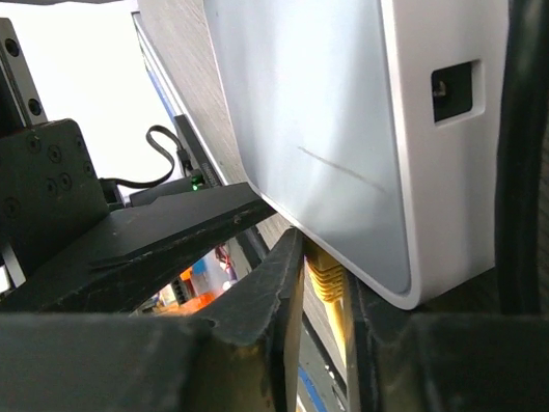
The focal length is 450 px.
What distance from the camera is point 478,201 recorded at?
0.074 meters

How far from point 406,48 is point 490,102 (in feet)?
0.057

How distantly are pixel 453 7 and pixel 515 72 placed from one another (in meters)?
0.014

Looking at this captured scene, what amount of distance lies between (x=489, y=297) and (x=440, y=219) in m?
0.033

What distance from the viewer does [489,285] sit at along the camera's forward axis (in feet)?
0.301

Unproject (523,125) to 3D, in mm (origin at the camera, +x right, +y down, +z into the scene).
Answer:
(35, -11, 58)

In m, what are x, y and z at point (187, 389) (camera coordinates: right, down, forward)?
(-0.007, 0.015, 0.040)

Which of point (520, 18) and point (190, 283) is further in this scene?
point (190, 283)

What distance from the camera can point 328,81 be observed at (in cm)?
8.4

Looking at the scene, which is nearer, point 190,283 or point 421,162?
point 421,162

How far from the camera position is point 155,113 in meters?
0.671

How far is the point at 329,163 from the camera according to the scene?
0.307 ft

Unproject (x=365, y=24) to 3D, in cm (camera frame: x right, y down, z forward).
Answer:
(1.4, -2.8, 6.6)

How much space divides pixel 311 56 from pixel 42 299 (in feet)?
0.313

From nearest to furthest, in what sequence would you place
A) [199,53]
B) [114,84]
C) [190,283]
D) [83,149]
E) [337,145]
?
[337,145], [83,149], [199,53], [114,84], [190,283]

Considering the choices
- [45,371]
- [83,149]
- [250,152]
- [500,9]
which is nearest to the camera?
[45,371]

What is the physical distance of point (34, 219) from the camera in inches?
5.90

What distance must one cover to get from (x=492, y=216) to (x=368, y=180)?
2.3 cm

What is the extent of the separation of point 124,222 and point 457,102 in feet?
0.438

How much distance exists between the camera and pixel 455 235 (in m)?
0.075

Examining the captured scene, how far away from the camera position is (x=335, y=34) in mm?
76

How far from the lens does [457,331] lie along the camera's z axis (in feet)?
0.105

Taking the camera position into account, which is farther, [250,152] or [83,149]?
[83,149]
